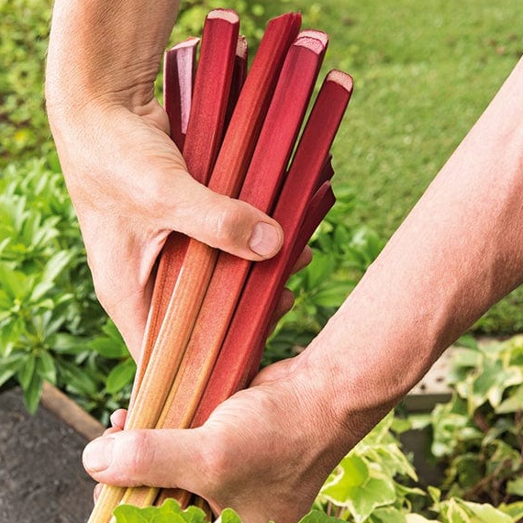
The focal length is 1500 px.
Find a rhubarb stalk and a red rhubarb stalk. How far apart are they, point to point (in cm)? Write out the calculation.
Rhubarb stalk: at (260, 198), depth ≈ 81.2 cm
Red rhubarb stalk: at (195, 249), depth ≈ 80.9 cm
Gap across the image ≈ 4.4 cm
Depth gap = 81.2 − 80.9 = 0.3 cm
Total distance = √(gap across the image² + depth gap²) = √(4.4² + 0.3²) = 4.4 cm
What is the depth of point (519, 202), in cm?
70.7
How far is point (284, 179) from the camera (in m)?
0.827
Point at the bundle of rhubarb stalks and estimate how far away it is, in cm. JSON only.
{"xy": [206, 279], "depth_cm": 80.9}
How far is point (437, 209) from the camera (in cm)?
72.7
